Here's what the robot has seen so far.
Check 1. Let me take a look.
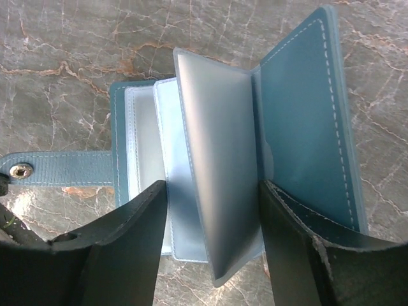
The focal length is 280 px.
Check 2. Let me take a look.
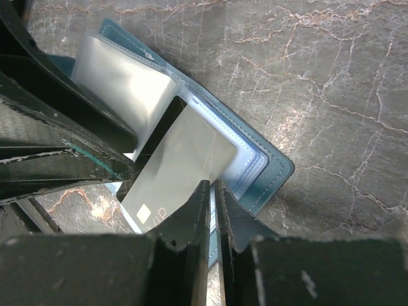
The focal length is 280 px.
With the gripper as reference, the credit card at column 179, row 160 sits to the left.
